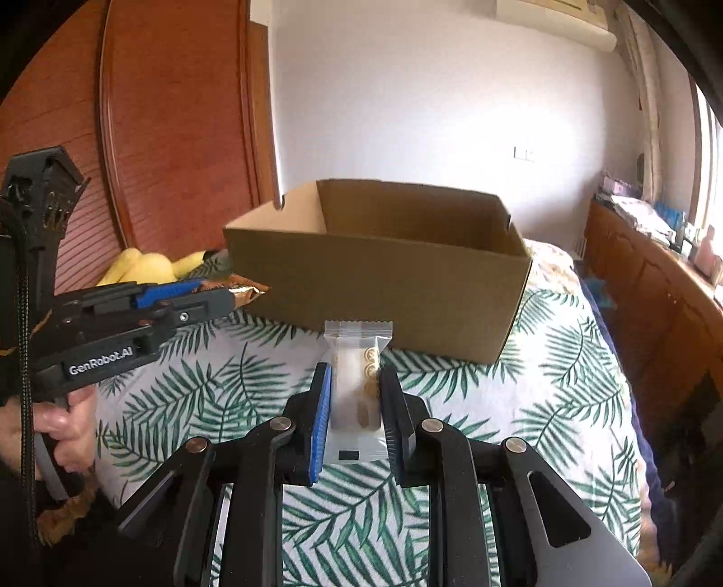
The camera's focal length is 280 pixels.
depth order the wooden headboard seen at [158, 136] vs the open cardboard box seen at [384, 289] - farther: The wooden headboard
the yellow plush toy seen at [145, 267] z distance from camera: 23.6 inches
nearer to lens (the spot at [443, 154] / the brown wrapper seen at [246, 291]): The brown wrapper seen at [246, 291]
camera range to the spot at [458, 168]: 67.5 inches
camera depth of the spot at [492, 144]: 59.9 inches
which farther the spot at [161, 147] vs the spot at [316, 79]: The spot at [316, 79]
